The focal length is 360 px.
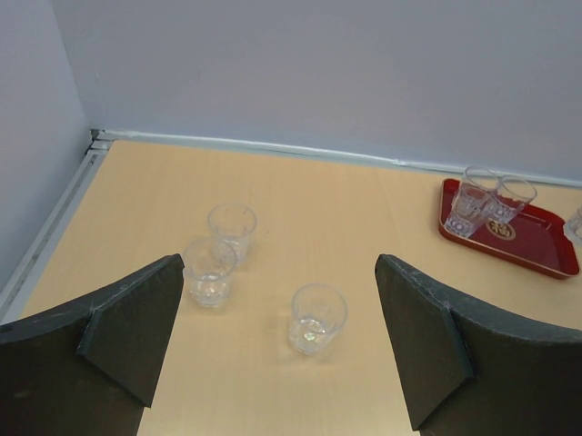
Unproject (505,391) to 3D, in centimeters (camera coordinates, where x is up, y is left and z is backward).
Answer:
(-3.0, -3.8, -6.3)

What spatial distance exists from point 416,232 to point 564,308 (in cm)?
24.4

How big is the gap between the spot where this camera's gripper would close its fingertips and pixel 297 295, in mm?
280

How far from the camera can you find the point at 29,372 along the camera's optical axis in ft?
0.21

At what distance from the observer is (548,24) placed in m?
0.57

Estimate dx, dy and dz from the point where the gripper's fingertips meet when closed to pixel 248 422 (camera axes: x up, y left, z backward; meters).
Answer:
(-0.191, 0.041, -0.217)

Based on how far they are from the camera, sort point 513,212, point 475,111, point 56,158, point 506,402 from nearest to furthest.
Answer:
point 506,402
point 56,158
point 513,212
point 475,111

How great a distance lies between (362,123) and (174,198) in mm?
381

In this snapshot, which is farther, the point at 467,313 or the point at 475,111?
the point at 475,111

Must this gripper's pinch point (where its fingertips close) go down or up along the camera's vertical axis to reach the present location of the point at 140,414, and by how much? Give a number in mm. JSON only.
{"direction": "down", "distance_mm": 44}

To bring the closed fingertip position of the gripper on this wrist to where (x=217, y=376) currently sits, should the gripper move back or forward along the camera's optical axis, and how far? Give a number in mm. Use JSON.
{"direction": "forward", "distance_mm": 244}

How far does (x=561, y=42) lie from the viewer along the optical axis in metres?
0.59

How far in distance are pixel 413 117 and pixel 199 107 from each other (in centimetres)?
40.7

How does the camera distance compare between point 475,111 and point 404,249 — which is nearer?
point 404,249

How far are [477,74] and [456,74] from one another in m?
0.04

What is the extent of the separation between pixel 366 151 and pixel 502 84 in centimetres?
26.9

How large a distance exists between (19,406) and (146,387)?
54mm

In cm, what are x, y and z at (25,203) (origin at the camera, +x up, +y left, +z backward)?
(2.9, 37.9, -49.9)

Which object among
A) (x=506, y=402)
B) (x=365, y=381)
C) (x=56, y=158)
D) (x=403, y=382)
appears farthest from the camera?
(x=56, y=158)

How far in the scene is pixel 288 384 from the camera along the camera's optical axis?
400mm

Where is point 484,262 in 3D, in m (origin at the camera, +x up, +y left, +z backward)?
(-0.064, -0.313, -0.580)

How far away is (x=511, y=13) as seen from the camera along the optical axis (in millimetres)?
553

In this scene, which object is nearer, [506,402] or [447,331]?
[506,402]

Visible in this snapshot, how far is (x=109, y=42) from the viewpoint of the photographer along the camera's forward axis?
56.6 cm

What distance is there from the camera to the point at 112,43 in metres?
0.57

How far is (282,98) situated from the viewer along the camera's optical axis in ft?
2.12

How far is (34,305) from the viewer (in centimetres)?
41.5
